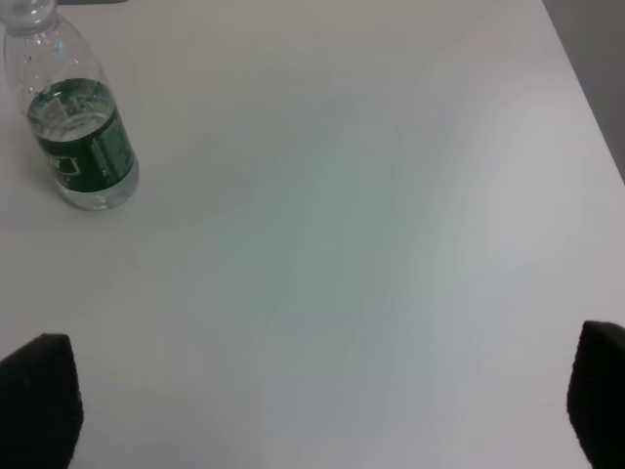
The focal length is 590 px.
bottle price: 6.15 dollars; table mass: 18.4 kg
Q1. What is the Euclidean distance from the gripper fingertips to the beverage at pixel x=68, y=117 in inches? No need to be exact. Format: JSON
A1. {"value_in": 12}

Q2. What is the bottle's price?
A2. 6.15 dollars

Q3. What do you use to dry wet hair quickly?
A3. a hair dryer

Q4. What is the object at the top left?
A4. bottle

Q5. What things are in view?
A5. a bottle, a table, black gripper fingers

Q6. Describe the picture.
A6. A clear plastic bottle with a green label stands at the upper left of a mostly empty pale tabletop, with black gripper fingers at the lower edges.

